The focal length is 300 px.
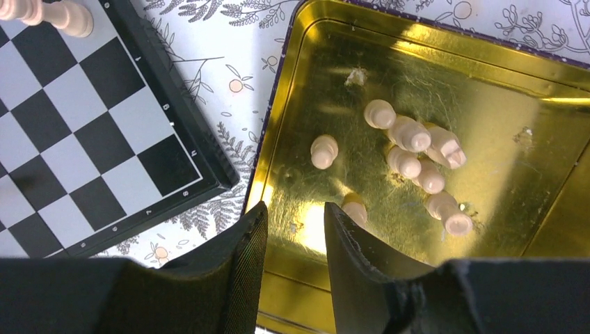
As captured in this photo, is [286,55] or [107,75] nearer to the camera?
[286,55]

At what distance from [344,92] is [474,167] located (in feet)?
0.294

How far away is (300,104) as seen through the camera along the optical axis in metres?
0.182

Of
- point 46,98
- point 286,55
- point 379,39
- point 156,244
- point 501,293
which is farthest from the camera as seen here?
point 156,244

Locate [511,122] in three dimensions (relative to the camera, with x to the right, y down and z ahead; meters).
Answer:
(0.121, -0.027, 0.169)

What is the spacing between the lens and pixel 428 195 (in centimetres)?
18.6

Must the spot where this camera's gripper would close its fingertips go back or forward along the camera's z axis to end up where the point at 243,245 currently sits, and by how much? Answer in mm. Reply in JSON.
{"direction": "back", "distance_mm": 62}

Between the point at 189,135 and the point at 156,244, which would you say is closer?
the point at 189,135

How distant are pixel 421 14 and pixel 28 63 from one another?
0.772 feet

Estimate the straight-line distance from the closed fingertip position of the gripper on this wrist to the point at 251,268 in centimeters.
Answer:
5.8

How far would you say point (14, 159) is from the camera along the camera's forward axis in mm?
204

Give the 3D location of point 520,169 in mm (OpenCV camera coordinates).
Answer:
(131, -1, 175)

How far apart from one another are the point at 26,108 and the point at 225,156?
131 mm

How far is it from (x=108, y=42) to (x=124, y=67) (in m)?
0.016

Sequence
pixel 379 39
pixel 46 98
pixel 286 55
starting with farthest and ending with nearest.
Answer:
pixel 46 98 > pixel 379 39 > pixel 286 55

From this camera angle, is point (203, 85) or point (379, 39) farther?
point (203, 85)

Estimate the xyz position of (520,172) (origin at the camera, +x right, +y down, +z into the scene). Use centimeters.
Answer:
(13.1, 0.1, 17.5)

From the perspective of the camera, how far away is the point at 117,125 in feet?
0.614

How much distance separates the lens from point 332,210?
125 mm

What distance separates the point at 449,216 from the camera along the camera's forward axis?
0.159 m

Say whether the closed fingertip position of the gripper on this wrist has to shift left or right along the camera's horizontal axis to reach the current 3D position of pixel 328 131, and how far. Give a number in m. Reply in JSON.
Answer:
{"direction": "right", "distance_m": 0.020}

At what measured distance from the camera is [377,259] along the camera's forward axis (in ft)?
0.250

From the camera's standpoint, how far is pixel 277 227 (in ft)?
0.678

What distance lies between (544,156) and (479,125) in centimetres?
4.1

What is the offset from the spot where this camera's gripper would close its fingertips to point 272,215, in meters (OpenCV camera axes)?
(-0.017, 0.012, 0.055)

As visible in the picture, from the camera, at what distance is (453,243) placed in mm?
192

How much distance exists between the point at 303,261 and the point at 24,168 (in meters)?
0.203
